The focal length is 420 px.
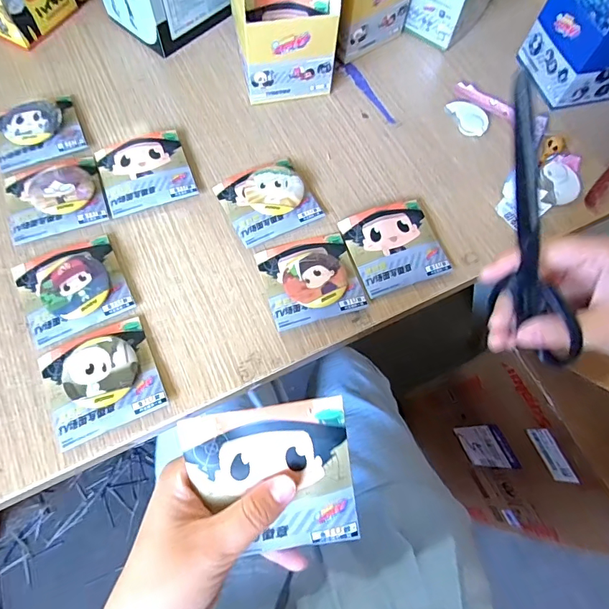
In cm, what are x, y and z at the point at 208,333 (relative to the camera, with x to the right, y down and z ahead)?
(-8.3, 2.5, 36.1)

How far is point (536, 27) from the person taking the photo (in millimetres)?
476

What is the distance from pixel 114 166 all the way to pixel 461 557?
53.0 cm

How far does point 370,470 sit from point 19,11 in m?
0.64

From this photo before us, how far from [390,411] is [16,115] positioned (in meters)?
0.55

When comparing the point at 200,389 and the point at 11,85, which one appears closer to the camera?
the point at 200,389

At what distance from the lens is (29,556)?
0.89 meters

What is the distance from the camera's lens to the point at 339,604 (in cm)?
36.9

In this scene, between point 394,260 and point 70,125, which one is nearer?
point 394,260

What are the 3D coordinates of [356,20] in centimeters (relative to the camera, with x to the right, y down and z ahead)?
(5.6, -30.7, 45.2)

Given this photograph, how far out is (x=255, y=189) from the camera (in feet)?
1.32

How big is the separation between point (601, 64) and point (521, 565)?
1003 mm

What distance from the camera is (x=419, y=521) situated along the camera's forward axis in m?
0.46

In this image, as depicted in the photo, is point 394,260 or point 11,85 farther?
point 11,85

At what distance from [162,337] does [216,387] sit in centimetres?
6.4

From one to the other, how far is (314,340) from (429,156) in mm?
243

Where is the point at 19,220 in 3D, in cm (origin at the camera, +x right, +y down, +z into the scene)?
(-26.1, -7.6, 38.3)

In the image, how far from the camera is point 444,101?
1.551 feet

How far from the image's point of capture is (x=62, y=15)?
48.9 cm

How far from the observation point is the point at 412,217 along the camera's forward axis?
400mm

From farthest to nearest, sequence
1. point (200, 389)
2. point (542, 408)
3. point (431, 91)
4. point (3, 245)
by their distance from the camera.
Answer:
point (542, 408)
point (431, 91)
point (3, 245)
point (200, 389)

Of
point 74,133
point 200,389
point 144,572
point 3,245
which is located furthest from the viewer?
point 74,133

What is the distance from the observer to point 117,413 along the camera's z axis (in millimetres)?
324
